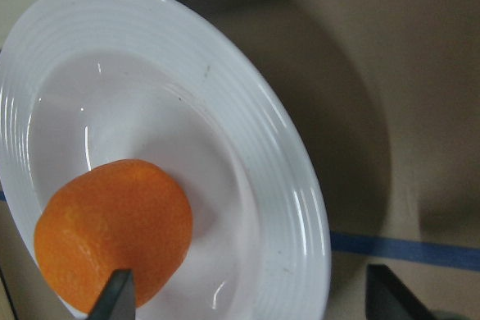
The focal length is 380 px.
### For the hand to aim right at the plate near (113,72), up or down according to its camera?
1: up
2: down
1

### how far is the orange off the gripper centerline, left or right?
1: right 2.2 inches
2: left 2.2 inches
2

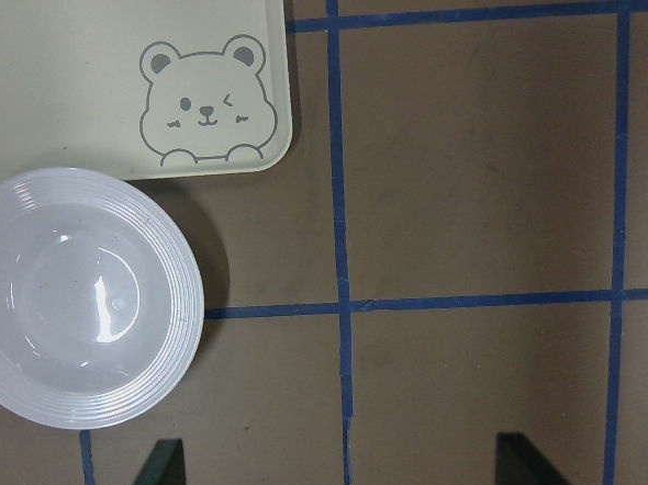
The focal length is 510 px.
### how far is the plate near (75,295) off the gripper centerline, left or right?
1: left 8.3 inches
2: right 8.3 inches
1

